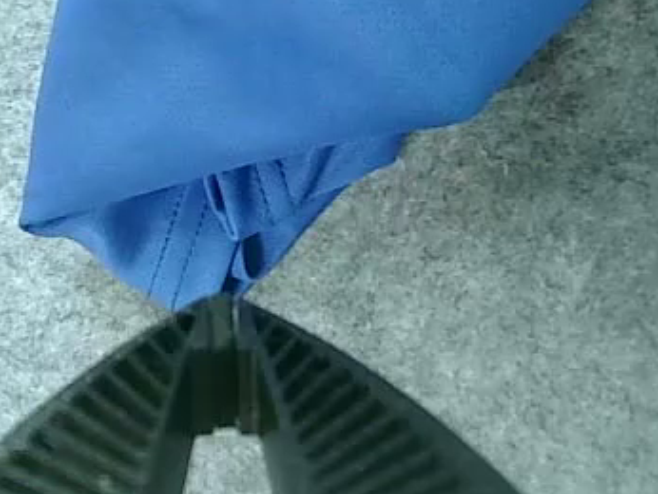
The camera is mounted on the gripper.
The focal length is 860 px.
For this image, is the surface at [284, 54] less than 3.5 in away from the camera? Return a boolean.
False
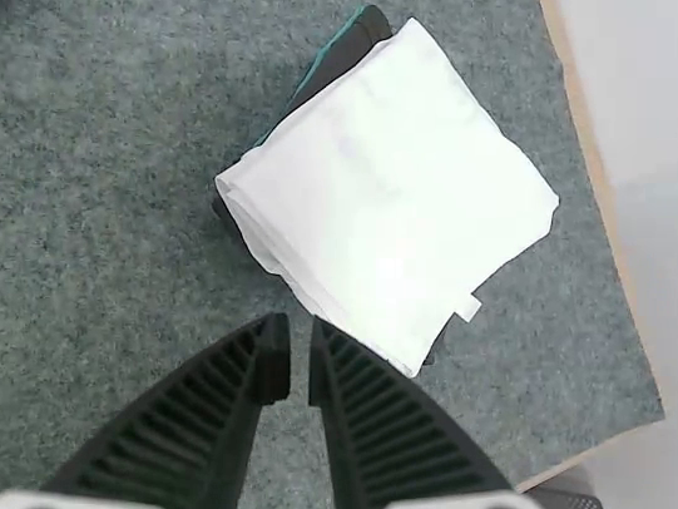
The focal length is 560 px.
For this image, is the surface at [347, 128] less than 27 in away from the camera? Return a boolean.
True
